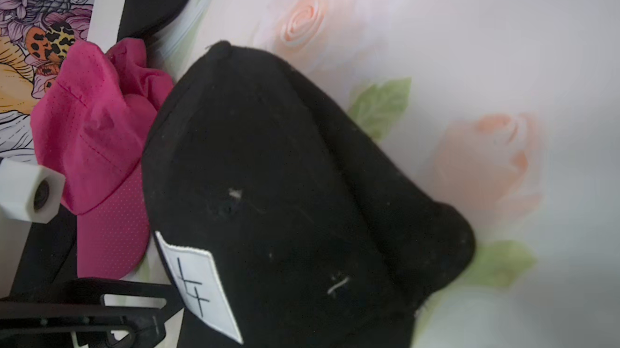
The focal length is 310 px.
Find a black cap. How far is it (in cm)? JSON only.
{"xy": [306, 247], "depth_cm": 12.8}
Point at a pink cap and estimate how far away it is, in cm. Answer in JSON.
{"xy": [93, 114], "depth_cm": 27.3}
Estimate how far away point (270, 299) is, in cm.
13.4
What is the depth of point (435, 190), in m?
0.139
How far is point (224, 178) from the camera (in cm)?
13.7
